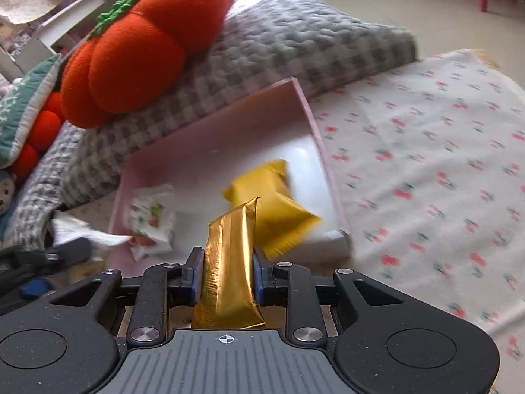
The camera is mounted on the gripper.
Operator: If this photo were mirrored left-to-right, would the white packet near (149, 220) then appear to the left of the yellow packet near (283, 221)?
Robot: no
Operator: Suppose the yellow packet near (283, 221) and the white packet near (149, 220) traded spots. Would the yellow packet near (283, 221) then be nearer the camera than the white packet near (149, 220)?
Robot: no
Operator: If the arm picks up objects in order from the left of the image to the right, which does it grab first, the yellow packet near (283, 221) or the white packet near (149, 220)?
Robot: the white packet
